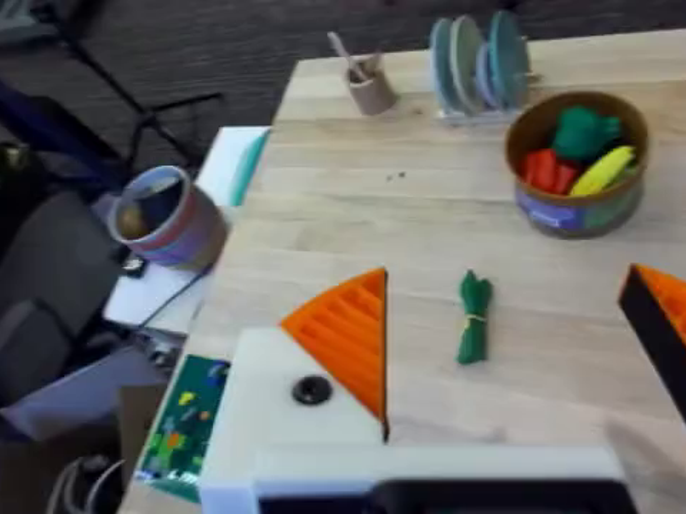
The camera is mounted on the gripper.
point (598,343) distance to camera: 0.506 m.
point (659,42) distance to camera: 0.642 m.
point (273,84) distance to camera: 2.341 m.
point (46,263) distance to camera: 1.575 m.
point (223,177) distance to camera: 1.217 m.
